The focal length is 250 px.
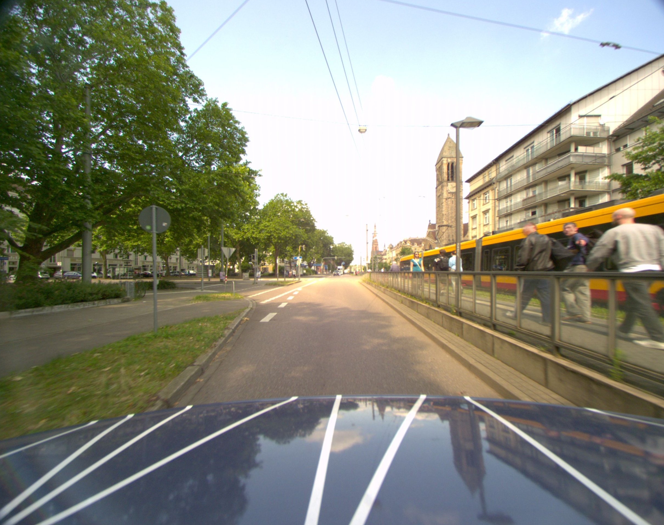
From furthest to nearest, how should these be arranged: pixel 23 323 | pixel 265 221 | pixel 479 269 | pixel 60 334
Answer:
pixel 265 221
pixel 479 269
pixel 23 323
pixel 60 334

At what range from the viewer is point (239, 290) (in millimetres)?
20923

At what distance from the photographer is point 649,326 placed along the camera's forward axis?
2790 mm

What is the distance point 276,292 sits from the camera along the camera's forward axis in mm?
18249

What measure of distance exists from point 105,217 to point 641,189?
36.1 metres

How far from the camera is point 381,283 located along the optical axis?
15.9 metres

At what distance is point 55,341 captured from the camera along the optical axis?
18.0 feet

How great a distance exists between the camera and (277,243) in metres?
56.1

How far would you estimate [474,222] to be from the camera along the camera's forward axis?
45.6 meters

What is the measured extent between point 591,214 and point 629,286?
7.91 meters

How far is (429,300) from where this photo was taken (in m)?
6.86

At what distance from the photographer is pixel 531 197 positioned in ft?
101

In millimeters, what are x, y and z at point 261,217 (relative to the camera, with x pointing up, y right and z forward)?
(9651, -15167, 54768)

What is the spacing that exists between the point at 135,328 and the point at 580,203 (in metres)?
42.7

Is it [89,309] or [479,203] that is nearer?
[89,309]

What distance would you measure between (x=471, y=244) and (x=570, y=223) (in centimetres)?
715

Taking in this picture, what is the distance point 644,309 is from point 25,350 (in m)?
9.91

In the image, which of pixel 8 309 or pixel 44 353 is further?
pixel 8 309

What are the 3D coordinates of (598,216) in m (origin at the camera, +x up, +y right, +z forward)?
(1.49, 8.65, 7.88)

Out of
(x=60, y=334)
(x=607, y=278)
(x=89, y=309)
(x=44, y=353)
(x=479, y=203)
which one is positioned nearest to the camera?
(x=607, y=278)

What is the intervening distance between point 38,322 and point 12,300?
1.02 meters

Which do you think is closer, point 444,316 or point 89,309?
point 444,316

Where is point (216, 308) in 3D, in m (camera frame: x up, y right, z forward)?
(-1.92, -4.81, 10.43)
